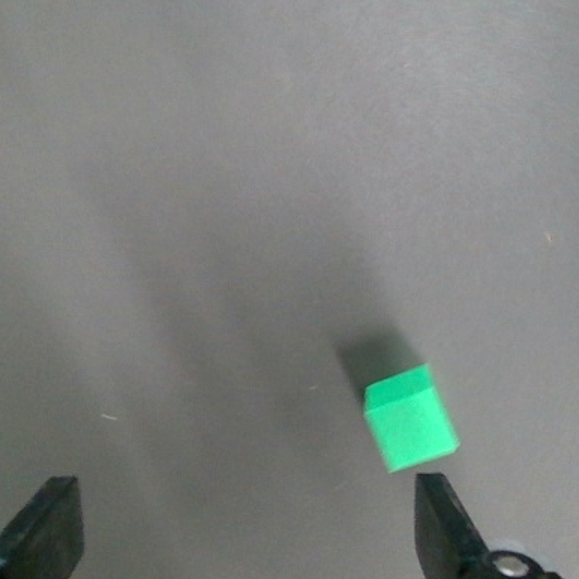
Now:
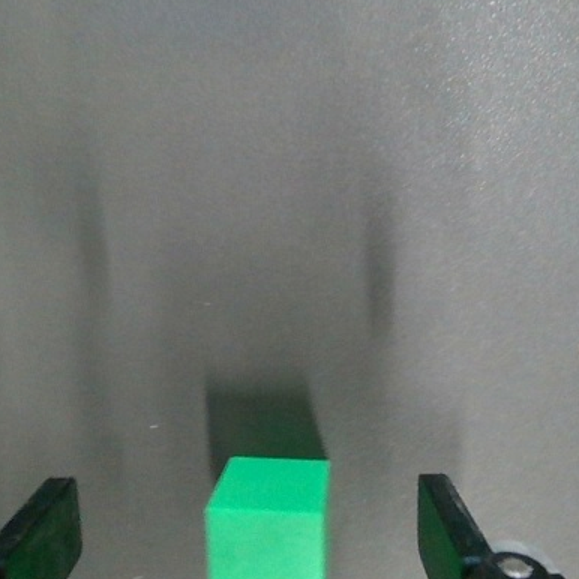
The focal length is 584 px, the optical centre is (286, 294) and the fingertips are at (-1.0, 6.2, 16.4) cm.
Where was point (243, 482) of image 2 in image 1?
[379, 394]
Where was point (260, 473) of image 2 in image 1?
[387, 385]
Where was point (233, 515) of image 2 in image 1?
[382, 409]
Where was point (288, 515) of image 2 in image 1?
[415, 397]
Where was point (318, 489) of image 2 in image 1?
[427, 379]
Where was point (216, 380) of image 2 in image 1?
[338, 343]
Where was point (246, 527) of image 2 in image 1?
[392, 412]
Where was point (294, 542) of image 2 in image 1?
[424, 412]
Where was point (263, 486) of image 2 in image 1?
[392, 390]
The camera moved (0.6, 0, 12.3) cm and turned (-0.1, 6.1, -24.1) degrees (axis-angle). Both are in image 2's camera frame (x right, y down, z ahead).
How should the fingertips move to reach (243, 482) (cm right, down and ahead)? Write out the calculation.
Same point in image 1: (379, 394)
Lens distortion: small
Without the rotation = (379, 394) rotated by (0.1, -6.1, 24.1) degrees = (270, 408)
Parallax in y = 408 − 482 = -74 px
Pixels from centre = 408 − 294 = 114 px
Depth = (focal length × move down − pixels from centre × move ahead) / parallax = (584 × 0 − 114 × 12.3) / (-74) = (0 − 1402.2) / (-74) = -1402.2 / (-74) = 18.9 cm
Right of the camera = (x − centre x) × depth / focal length = (243 − 286) × 18.9 / 584 = -1.4 cm
Down from the camera = (y − centre y) × depth / focal length = (482 − 294) × 18.9 / 584 = 6.1 cm
Offset = (right, down, depth) − fingertips = (-1.4, 6.1, 18.9) − (-1.0, 6.2, 16.4) = (-0.4, -0.1, 2.5) cm
Would closing now pinch that exact spot? no
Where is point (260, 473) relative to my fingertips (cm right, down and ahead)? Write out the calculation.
Same point in image 1: (387, 385)
Lens distortion: small
Without the rotation = (387, 385) rotated by (0.1, -6.1, 24.1) degrees = (281, 403)
Parallax in y = 403 − 473 = -70 px
Pixels from centre = 403 − 294 = 109 px
Depth = (focal length × move down − pixels from centre × move ahead) / parallax = (584 × 0 − 109 × 12.3) / (-70) = (0 − 1340.7) / (-70) = -1340.7 / (-70) = 19.2 cm
Right of the camera = (x − centre x) × depth / focal length = (260 − 286) × 19.2 / 584 = -0.9 cm
Down from the camera = (y − centre y) × depth / focal length = (473 − 294) × 19.2 / 584 = 5.9 cm
Offset = (right, down, depth) − fingertips = (-0.9, 5.9, 19.2) − (-1.0, 6.2, 16.4) = (0.1, -0.3, 2.8) cm
Would closing now pinch that exact spot? no
